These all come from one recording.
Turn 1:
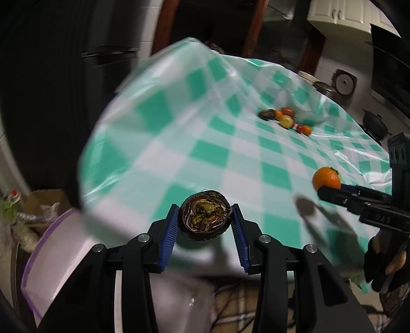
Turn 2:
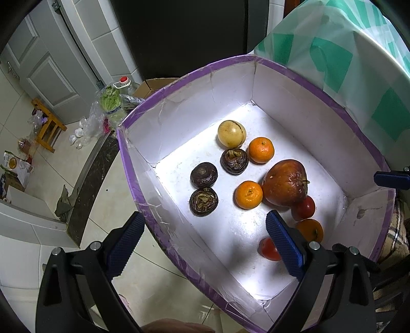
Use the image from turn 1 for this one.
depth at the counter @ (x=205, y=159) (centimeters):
23.6
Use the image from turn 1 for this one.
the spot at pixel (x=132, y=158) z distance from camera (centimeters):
19.2
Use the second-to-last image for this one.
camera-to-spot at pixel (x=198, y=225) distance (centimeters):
10.3
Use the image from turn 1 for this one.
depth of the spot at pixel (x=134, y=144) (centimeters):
19.7
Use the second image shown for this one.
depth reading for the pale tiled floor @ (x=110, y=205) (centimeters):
70.8
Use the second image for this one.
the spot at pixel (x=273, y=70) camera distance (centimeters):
19.3
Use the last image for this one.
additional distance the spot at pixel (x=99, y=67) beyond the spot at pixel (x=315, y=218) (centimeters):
40.1
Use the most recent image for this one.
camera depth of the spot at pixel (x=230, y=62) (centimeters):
19.6
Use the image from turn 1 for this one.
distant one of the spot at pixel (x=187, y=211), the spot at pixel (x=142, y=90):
spot at pixel (x=142, y=90)
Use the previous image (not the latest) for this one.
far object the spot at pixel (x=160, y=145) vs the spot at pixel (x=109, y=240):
spot at pixel (x=160, y=145)
